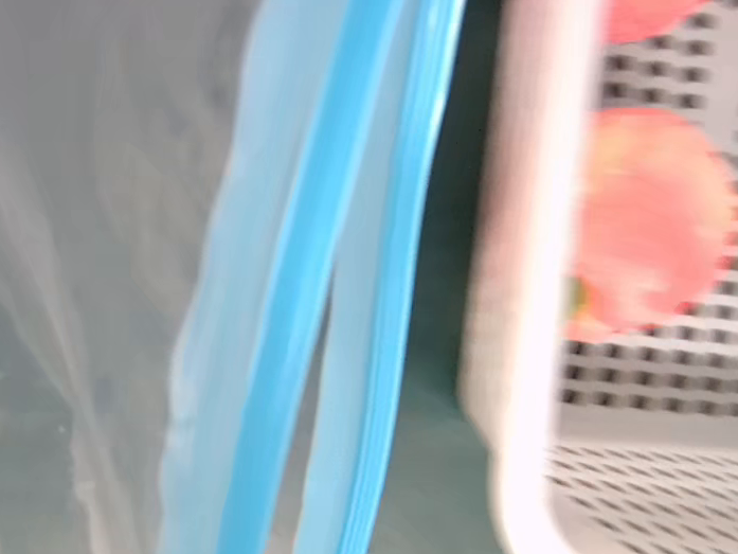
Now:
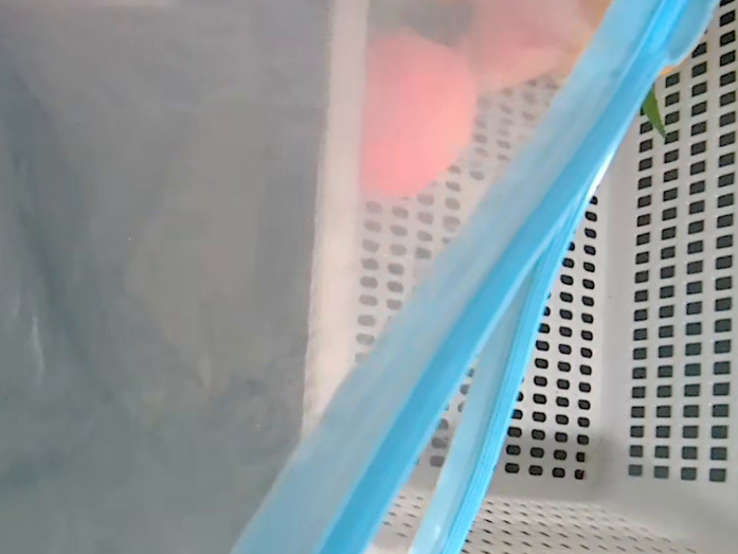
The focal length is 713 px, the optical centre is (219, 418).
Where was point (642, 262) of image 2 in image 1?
out of view
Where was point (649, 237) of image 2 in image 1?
out of view
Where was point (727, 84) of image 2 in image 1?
out of view
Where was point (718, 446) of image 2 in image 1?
out of view
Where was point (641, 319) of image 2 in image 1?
out of view
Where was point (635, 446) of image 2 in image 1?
out of view
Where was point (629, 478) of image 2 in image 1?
out of view
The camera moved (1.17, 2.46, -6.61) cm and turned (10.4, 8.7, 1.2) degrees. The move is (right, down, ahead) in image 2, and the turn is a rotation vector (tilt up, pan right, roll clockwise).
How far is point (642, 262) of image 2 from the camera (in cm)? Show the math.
In image 1: out of view, so can't triangulate
Depth ≈ 41.4 cm
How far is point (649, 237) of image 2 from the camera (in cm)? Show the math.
In image 1: out of view, so can't triangulate
Depth ≈ 41.3 cm
